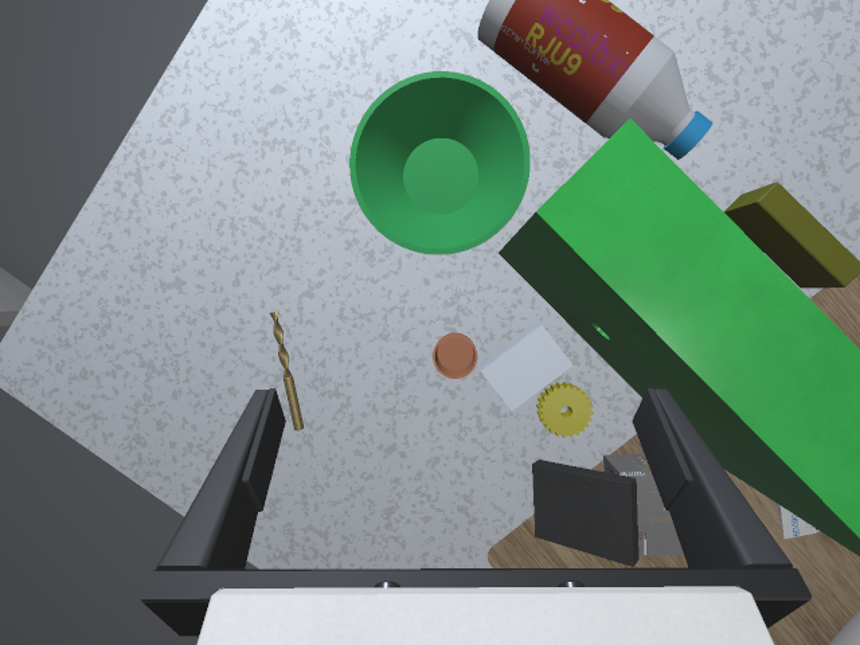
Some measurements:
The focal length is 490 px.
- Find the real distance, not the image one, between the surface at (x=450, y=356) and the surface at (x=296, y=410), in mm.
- 131 millimeters
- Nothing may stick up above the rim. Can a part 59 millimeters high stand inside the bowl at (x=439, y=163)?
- no
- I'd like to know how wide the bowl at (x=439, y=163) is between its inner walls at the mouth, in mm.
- 118 millimeters
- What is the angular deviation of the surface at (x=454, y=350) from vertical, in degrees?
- 90 deg
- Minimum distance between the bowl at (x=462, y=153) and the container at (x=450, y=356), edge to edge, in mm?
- 59 millimeters
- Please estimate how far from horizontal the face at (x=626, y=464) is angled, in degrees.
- 90 deg
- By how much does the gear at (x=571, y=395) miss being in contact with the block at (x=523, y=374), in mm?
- 9 millimeters
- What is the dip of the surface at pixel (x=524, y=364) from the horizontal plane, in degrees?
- 0 deg
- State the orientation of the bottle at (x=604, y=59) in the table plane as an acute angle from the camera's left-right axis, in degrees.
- 38 deg
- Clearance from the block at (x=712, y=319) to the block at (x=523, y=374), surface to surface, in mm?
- 18 millimeters
